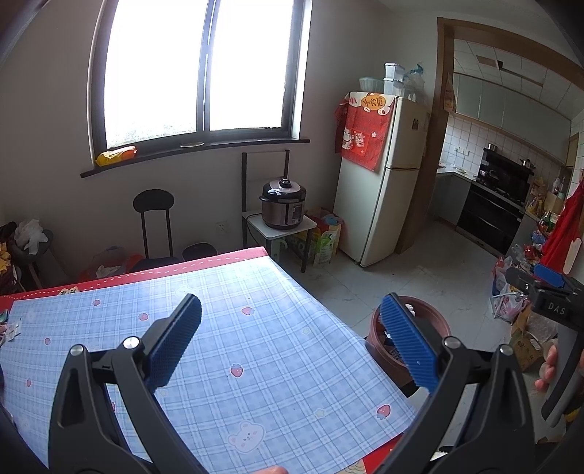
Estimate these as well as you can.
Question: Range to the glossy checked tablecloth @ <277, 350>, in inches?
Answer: 16.9 in

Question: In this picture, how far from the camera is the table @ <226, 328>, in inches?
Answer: 18.2 in

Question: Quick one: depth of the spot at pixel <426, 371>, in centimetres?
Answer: 6.5 cm

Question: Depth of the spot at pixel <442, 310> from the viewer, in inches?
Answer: 56.4 in

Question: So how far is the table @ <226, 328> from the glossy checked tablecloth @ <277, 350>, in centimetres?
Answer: 12.6 cm

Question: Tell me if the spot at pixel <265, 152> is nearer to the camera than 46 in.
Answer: nope

